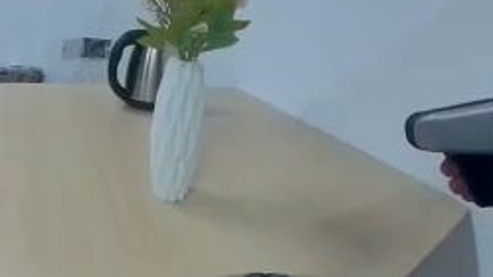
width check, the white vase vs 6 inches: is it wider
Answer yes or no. no
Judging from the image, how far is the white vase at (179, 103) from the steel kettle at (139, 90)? 18.2 inches
